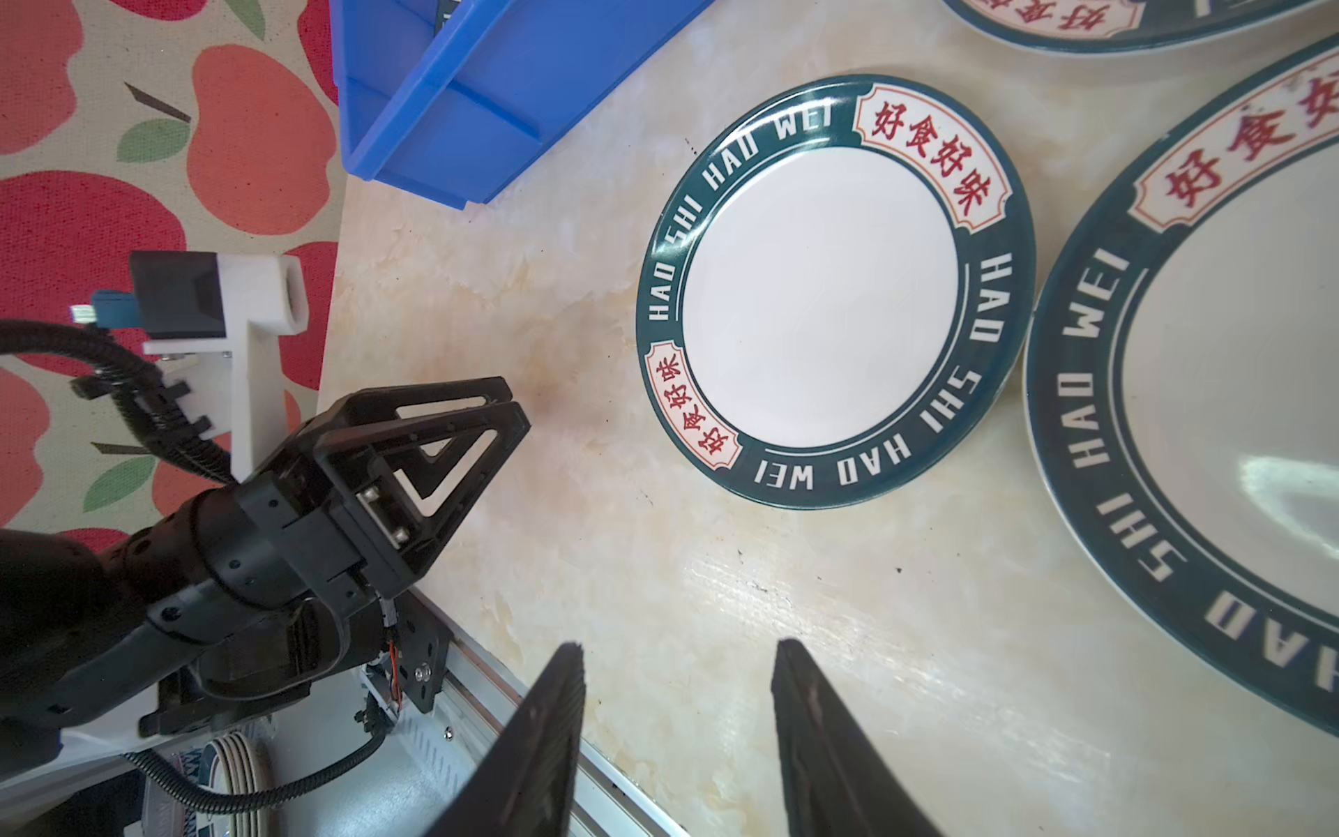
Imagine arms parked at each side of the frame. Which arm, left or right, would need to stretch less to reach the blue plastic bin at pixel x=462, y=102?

left

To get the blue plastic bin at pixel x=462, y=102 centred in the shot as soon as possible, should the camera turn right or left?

left

